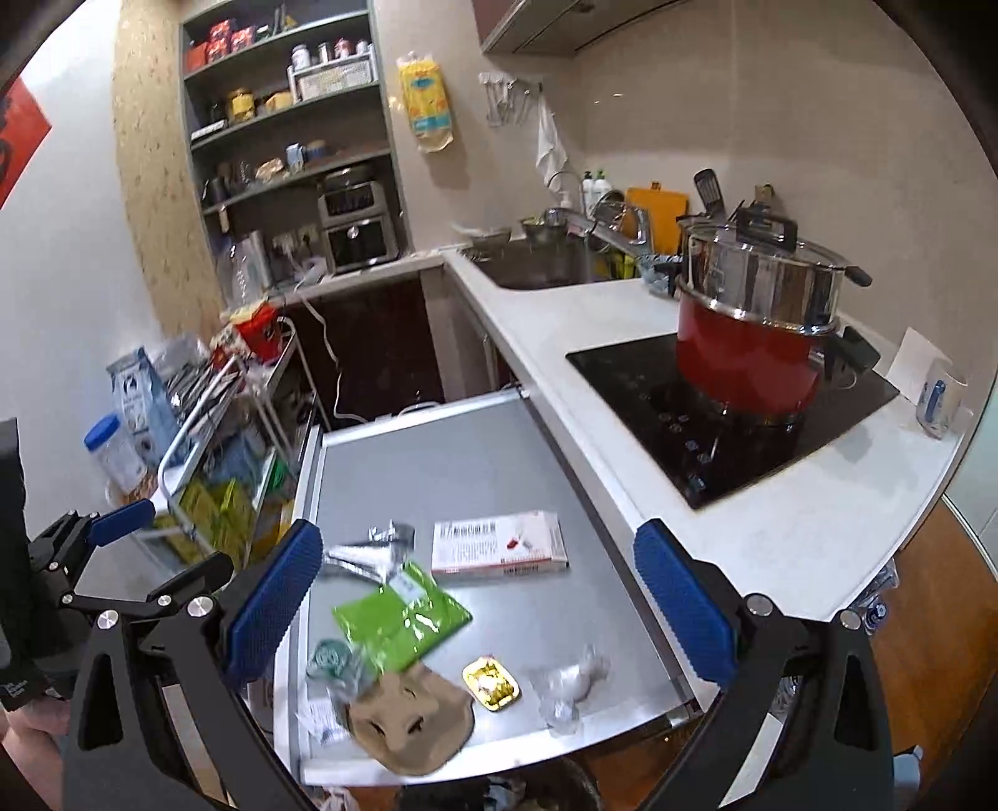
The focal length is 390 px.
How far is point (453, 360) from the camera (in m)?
1.613
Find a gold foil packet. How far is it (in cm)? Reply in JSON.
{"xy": [490, 682], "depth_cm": 28.1}
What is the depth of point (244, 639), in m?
0.061
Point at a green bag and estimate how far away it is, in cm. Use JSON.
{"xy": [397, 623], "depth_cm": 33.5}
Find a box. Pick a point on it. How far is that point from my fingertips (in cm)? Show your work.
Where the fingertips would meet: at (484, 526), depth ≈ 12.9 cm
Box: at (524, 541), depth ≈ 40.0 cm
Ahead = object depth - fingertip depth = 40.0 - 12.9 = 27.1 cm
Right of the fingertips ≈ 4.6 cm
Down from the fingertips ≈ 9.5 cm
Total distance = √(ahead² + right² + down²) = √(27.1² + 4.6² + 9.5²) = 29.1 cm
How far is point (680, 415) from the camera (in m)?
0.371
